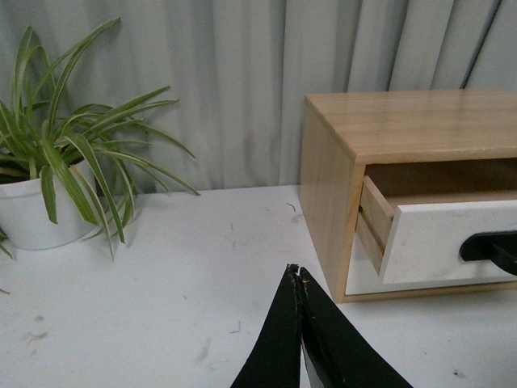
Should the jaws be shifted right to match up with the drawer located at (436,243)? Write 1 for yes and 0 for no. 1
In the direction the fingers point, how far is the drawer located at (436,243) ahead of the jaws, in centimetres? 13.2
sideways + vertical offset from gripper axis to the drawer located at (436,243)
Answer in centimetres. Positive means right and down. (13.8, 9.5)
